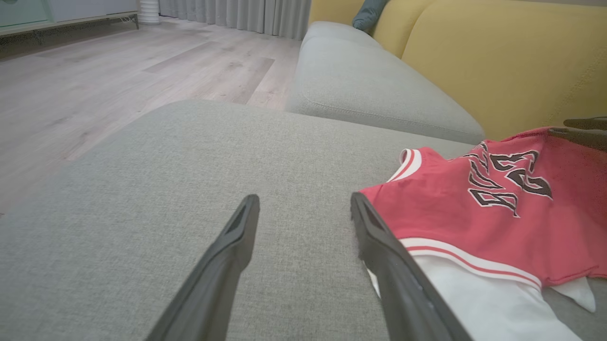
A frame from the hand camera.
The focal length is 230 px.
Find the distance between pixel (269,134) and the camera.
13.1 in
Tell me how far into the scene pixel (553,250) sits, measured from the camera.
8.2 in
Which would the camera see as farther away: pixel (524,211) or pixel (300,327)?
pixel (524,211)
